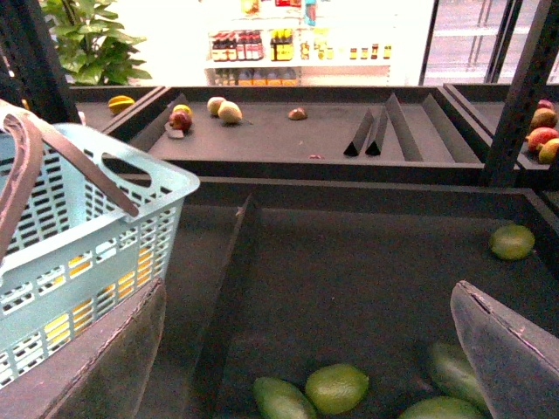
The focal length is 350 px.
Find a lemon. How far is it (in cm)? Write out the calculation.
Location: (511, 242)
Edge pixels: (512, 224), (512, 259)
Apparent span = 259 - 224 = 35 px
Real span: about 7.2 cm
Distance = focal length * real span / apparent span = 350 * 7.2 / 35 = 72.0 cm
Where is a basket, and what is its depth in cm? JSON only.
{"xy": [80, 255], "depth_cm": 30.7}
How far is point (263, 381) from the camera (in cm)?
45.3
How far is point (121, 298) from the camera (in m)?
0.400
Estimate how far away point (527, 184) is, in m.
0.801
